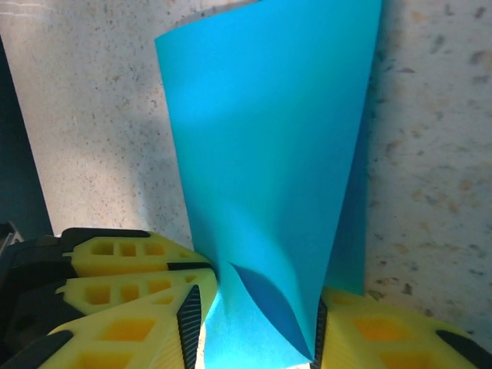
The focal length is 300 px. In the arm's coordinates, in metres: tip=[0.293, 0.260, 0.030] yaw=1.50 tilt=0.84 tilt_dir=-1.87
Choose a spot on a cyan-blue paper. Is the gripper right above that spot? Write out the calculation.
Cyan-blue paper: pixel (265, 77)
Where the gripper would land: (297, 271)
Gap right in the picture ≈ -0.016 m
Gap up in the picture ≈ 0.066 m
Picture right, in the arm's axes = (cos(yaw), sin(yaw)) = (cos(1.50), sin(1.50)) = (0.071, 0.997)
Picture up, in the arm's axes = (-sin(yaw), cos(yaw)) = (-0.997, 0.071)
Move = gap right · picture right + gap up · picture up = -0.016 · (0.071, 0.997) + 0.066 · (-0.997, 0.071) = (-0.067, -0.011) m
Goal = tip + move = (0.293, 0.260) + (-0.067, -0.011) = (0.226, 0.249) m
Length of the move = √((-0.067)² + (-0.011)²) = 0.068 m
Lined up (within 0.02 m)? 0.068 ≥ 0.02, so no
